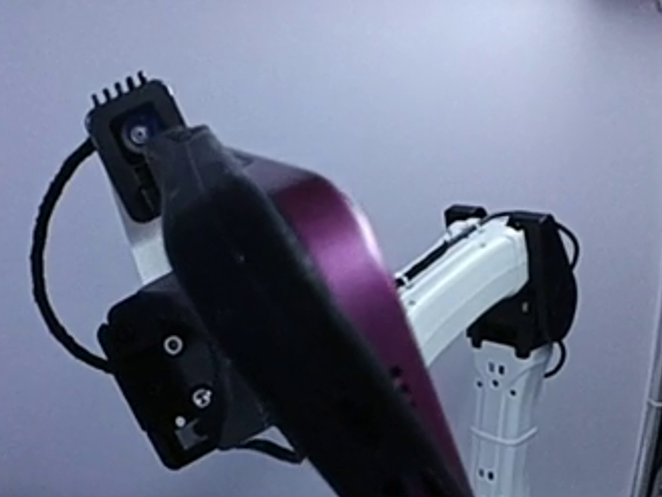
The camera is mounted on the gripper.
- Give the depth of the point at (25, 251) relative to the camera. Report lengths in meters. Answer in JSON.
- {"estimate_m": 0.850}
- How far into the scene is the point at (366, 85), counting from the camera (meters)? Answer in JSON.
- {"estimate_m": 0.805}
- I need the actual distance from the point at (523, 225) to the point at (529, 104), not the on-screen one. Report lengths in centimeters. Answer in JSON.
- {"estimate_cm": 32.5}
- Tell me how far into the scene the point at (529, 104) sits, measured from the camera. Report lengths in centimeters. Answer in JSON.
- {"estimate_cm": 79.5}
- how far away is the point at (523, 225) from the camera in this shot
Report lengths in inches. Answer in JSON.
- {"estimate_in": 20.6}
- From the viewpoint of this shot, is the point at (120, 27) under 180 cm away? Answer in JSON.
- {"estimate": true}
